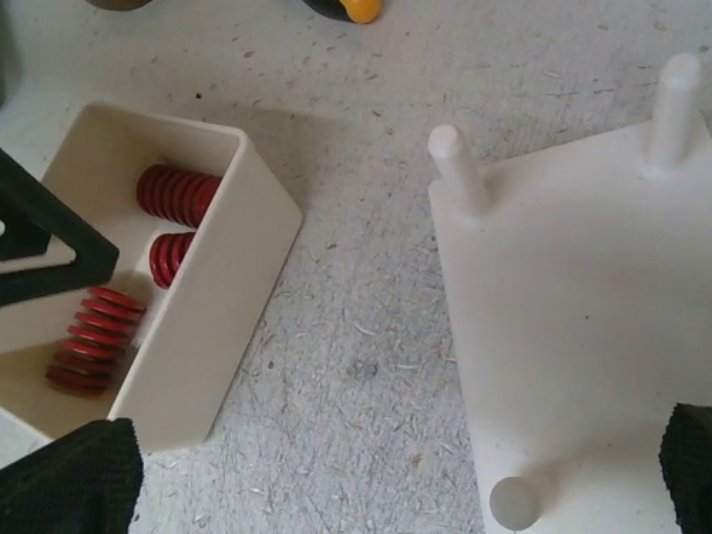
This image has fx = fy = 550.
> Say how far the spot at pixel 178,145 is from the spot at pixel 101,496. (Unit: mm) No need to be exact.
219 millimetres.
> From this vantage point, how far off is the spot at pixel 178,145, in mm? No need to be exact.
280 millimetres.
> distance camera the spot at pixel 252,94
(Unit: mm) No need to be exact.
339 millimetres.
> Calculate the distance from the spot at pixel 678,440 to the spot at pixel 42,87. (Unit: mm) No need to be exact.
468 millimetres.
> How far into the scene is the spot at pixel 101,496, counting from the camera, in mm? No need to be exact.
90 millimetres.
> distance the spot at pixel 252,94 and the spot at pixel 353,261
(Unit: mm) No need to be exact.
135 millimetres.
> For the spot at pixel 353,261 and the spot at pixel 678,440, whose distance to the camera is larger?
The spot at pixel 353,261.
